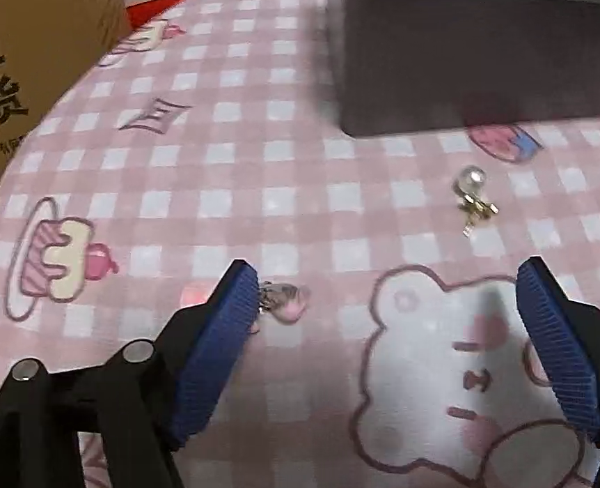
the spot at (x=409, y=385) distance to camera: 120 mm.
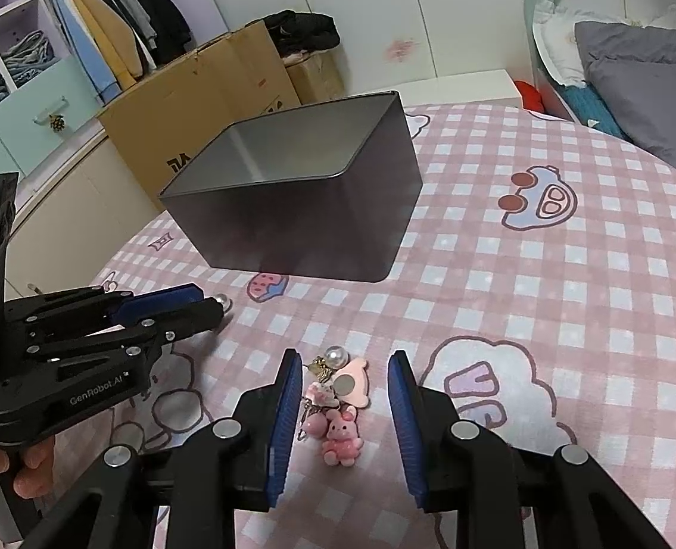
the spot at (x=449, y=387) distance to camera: 141 mm.
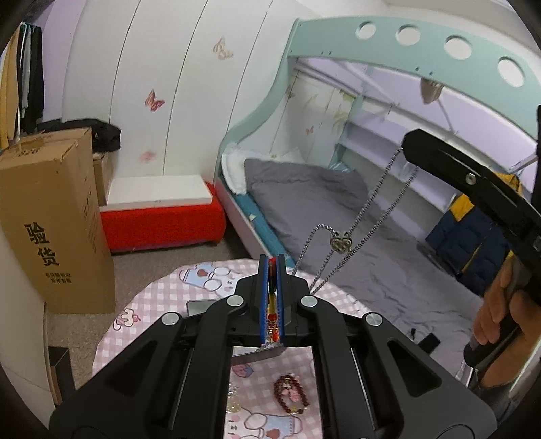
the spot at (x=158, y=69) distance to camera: 849 mm.
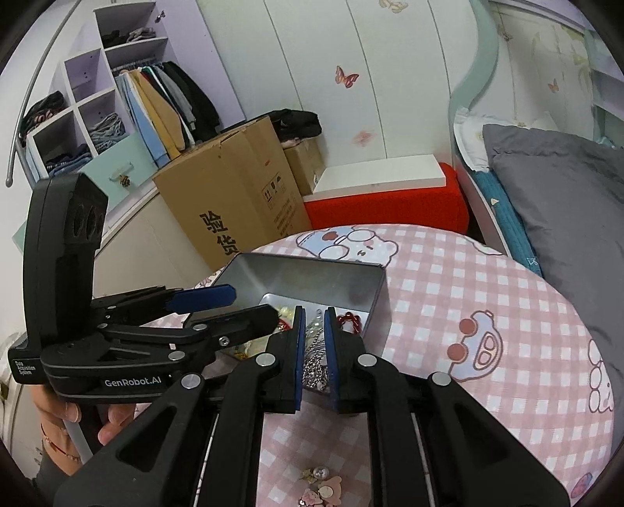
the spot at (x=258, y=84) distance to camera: 1059 mm.
